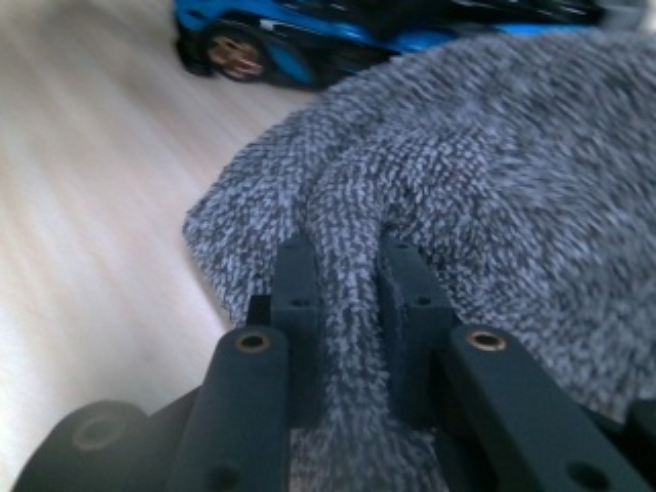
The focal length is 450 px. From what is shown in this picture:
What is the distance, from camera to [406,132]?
0.398 feet

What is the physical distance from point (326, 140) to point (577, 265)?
0.220 feet

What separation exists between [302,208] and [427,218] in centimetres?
3.1

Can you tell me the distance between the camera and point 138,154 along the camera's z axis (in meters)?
0.14

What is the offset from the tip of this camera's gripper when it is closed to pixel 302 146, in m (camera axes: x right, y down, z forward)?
(-0.009, -0.033, 0.006)

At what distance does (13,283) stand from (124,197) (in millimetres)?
40

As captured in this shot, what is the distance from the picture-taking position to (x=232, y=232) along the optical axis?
10.4 cm

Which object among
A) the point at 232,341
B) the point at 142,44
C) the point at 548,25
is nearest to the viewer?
the point at 232,341

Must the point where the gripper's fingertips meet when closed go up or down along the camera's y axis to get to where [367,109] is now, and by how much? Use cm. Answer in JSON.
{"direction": "up", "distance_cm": 4.4}

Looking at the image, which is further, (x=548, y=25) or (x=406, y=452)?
(x=548, y=25)

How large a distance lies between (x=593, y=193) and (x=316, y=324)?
79mm

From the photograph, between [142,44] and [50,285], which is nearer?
[50,285]

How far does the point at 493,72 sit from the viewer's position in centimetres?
11.6

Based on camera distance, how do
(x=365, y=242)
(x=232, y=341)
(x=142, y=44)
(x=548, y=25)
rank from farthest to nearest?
(x=142, y=44), (x=548, y=25), (x=365, y=242), (x=232, y=341)

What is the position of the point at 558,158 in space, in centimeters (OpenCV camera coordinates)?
(5.9, -2.2, 11.7)

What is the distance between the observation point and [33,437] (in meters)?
0.11

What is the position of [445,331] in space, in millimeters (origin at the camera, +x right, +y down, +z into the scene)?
(20, 14, 76)

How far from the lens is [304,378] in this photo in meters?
0.08

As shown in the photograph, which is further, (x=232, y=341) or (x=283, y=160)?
(x=283, y=160)

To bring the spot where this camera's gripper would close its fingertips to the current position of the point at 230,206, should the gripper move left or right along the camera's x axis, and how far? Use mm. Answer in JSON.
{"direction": "left", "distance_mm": 26}

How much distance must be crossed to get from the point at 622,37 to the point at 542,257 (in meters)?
0.05

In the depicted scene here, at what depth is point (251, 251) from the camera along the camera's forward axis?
0.10 m

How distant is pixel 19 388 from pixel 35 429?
0.040ft

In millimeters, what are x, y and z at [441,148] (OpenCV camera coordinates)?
(29, -25, 118)

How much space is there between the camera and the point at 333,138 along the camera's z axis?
12.1 centimetres

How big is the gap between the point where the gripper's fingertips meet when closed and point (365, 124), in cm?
4.2

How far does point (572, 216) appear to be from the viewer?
10.7 centimetres
